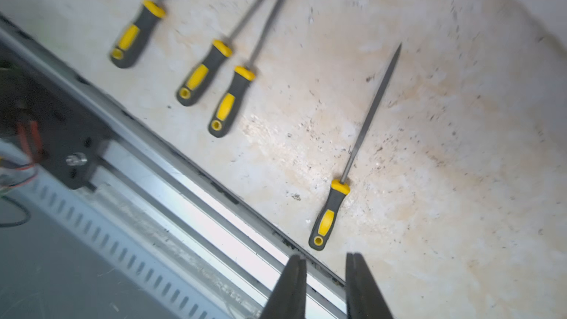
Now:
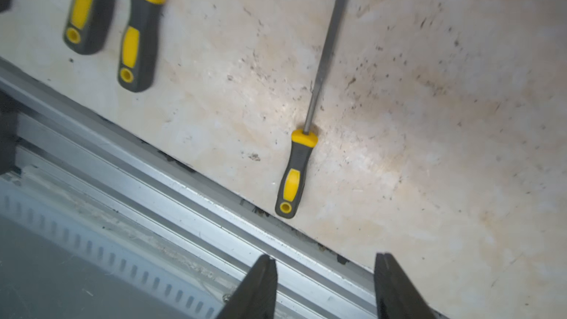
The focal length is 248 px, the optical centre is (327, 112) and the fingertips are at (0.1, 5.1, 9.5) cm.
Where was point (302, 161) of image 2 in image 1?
[336, 204]
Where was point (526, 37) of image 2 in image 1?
[500, 135]
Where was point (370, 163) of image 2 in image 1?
[387, 211]
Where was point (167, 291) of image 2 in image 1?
[192, 311]
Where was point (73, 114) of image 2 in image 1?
[155, 147]
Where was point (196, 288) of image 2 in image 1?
[221, 310]
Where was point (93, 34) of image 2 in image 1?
[197, 93]
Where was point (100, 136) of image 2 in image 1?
[172, 166]
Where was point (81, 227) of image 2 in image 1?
[131, 242]
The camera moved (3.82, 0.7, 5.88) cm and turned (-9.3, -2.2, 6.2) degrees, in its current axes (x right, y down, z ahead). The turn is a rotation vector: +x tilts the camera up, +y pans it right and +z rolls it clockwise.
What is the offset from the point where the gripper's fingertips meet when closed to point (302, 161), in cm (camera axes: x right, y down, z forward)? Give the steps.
Match in image 1: (336, 204)
Lens distortion: small
Without the rotation = (336, 204) rotated by (9.3, 2.2, -6.2) degrees = (352, 159)
Disparity in x = 352 − 302 = 50 px
Pixels from centre = 352 − 327 = 25 px
Depth = (focal length × move right − pixels from centre × move ahead) / disparity = (248 × 3.82 − 25 × 5.88) / 50 = (947.36 − 147) / 50 = 800.36 / 50 = 16.0 cm
Right of the camera ≈ -1.6 cm
Down from the camera ≈ 2.9 cm
From the fingertips = (right, down, depth) − fingertips = (-1.6, 2.9, 16.0) − (0.1, 5.1, 9.5) = (-1.7, -2.2, 6.5) cm
Would closing now pinch that exact spot? no
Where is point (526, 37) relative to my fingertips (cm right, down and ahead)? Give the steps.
Match in image 1: (500, 135)
Lens distortion: small, but non-square pixels can throw off triangulation
Estimated depth ≈ 12.9 cm
Right of the camera ≈ 10.4 cm
Down from the camera ≈ -3.7 cm
From the fingertips = (right, down, depth) − fingertips = (10.4, -3.7, 12.9) − (0.1, 5.1, 9.5) = (10.3, -8.8, 3.4) cm
Would closing now pinch that exact spot? no
